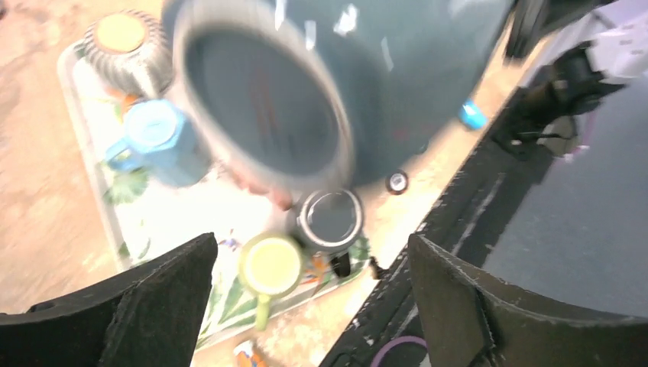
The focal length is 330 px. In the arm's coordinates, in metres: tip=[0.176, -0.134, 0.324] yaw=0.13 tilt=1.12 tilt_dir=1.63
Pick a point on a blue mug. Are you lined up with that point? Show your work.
Blue mug: pixel (157, 141)
Spot straight below the gripper: (292, 261)
Gap right in the picture ≈ -0.144 m
Gap up in the picture ≈ 0.119 m
Picture right, in the arm's axes = (cos(yaw), sin(yaw)) = (cos(0.13), sin(0.13)) = (0.992, 0.130)
Picture up, in the arm's axes = (-sin(yaw), cos(yaw)) = (-0.130, 0.992)
Move = gap right * picture right + gap up * picture up = -0.144 * (0.992, 0.130) + 0.119 * (-0.130, 0.992) = (-0.158, 0.099) m
New position = tip + move = (0.176, -0.134) + (-0.158, 0.099) = (0.018, -0.035) m
Length of the move = sqrt((-0.158)^2 + 0.099^2) = 0.186 m
Lined up (within 0.02 m)? 0.186 >= 0.02, so no
